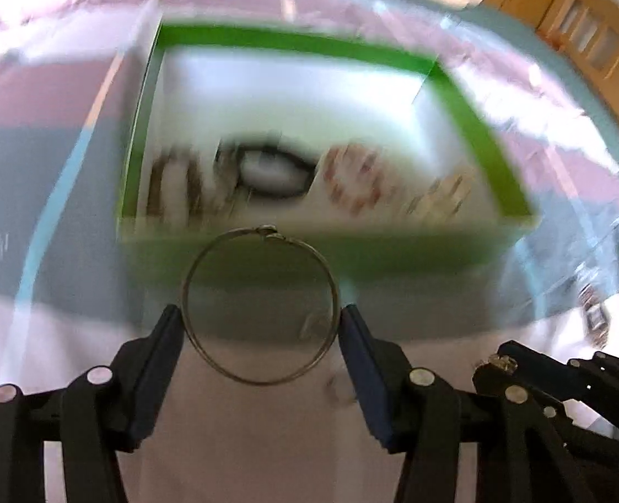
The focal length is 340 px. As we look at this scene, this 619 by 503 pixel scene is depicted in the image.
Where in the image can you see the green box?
[315,261]

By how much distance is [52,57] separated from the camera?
24.7cm

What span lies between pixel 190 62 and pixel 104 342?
0.780ft

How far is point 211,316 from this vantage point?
186 mm

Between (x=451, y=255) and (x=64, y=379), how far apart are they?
0.842ft

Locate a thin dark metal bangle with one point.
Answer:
[260,231]

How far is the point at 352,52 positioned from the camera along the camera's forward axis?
0.277 metres

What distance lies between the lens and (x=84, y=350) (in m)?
0.153

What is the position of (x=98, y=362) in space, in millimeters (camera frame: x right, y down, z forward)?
(-112, 64, 153)

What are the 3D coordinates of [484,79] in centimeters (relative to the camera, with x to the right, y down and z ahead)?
(31.6, -28.4, 47.6)

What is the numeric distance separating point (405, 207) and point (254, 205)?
0.404ft

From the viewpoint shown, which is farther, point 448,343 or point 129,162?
point 448,343

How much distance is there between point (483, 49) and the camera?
56.8 cm

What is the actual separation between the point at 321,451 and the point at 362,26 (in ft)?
1.758

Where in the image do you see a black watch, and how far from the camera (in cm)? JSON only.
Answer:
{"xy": [271, 167], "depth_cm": 23.9}

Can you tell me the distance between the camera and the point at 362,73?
11.80 inches

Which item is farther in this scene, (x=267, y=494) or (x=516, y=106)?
(x=516, y=106)

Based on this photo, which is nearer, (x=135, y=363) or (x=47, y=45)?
(x=135, y=363)

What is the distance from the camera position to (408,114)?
33.7 cm

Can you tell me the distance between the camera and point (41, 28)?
0.858 feet
